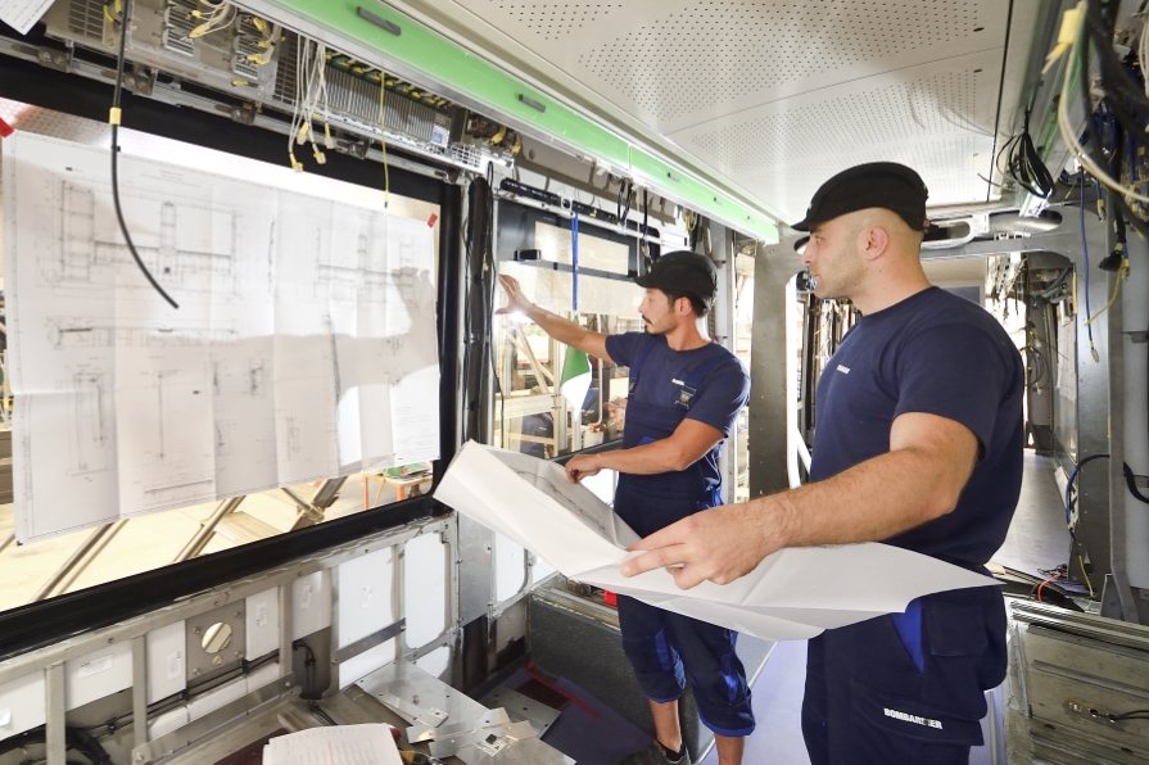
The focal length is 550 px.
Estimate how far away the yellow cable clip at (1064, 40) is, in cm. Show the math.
Opposite edges: (1086, 0), (1042, 73)
True span ≈ 13.5 cm
Span in the image = √((1086 - 1042)² + (73 - 0)²) = 85 px
Distance = focal length × true span / span in the image = 550 × 13.5 / 85 = 87.4 cm
